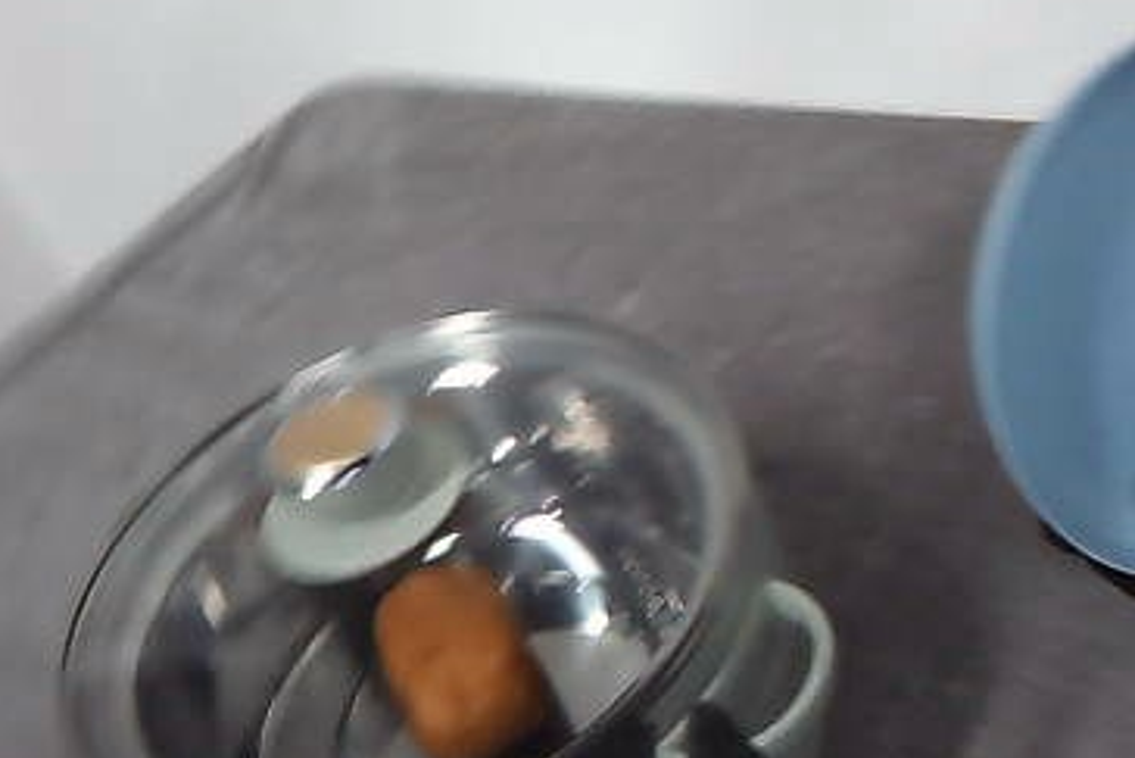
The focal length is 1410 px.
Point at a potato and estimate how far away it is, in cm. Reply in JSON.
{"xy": [463, 662], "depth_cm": 48.9}
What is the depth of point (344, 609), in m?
0.57
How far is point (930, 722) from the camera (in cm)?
52.9
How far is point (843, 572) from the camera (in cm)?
59.4
